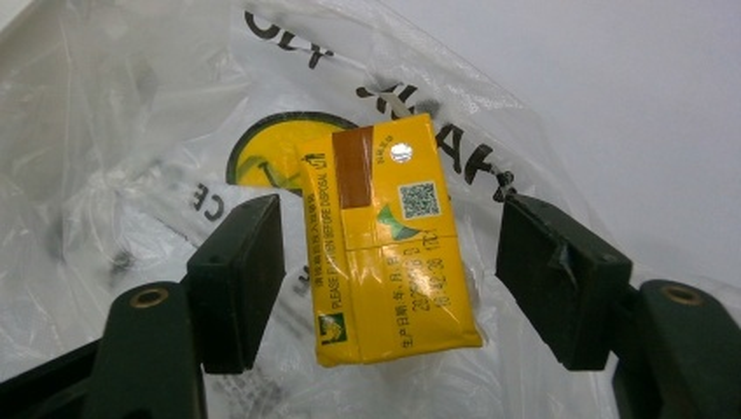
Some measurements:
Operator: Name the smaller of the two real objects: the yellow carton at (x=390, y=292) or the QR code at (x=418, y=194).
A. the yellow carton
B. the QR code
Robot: B.
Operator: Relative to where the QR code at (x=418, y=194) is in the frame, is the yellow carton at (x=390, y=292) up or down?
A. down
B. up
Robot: A.
